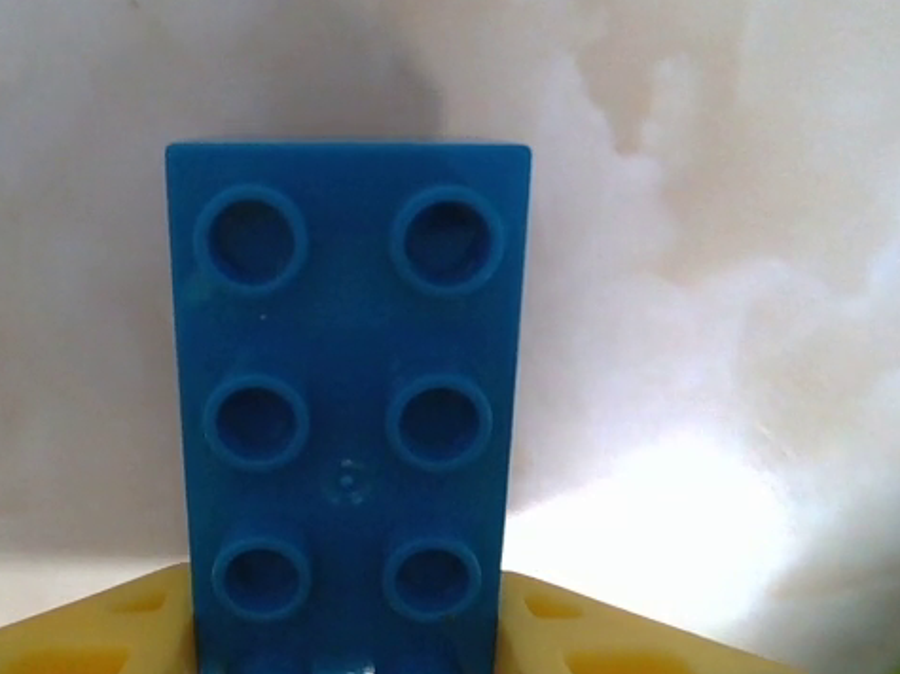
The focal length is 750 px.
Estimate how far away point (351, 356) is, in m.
0.070
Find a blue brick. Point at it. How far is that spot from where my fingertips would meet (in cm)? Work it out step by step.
Where the fingertips would meet: at (348, 605), depth ≈ 9.4 cm
Blue brick: at (347, 275), depth ≈ 6.8 cm
Ahead = object depth − fingertip depth = 6.8 − 9.4 = -2.6 cm
Right of the fingertips ≈ 0.0 cm
Down from the fingertips ≈ -4.0 cm
Distance = √(ahead² + right² + down²) = √((-2.6)² + 0.0² + (-4.0)²) = 4.8 cm
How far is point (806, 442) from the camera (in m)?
0.103
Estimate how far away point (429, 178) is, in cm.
6.6
